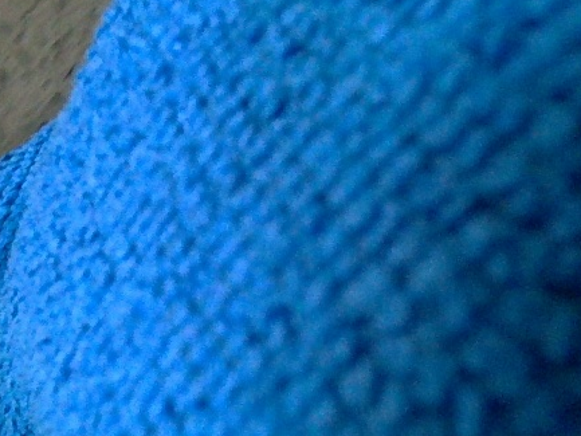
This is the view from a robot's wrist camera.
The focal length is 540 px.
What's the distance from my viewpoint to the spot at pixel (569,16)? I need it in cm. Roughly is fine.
7 cm
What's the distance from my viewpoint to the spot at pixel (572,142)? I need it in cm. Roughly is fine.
7 cm
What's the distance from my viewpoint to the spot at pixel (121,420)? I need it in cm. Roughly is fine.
8 cm
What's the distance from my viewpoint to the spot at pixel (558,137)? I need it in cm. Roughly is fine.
7 cm
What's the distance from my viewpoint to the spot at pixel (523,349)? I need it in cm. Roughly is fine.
7 cm
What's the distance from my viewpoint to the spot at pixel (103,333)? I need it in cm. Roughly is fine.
9 cm
